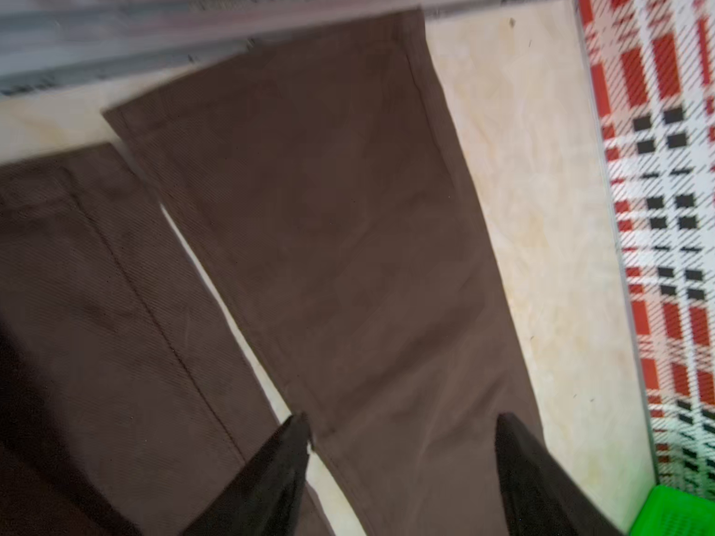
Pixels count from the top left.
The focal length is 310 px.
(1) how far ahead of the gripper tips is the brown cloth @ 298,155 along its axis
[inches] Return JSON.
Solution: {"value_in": 6.0}
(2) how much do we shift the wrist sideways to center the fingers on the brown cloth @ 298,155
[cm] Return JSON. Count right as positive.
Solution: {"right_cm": -6.8}
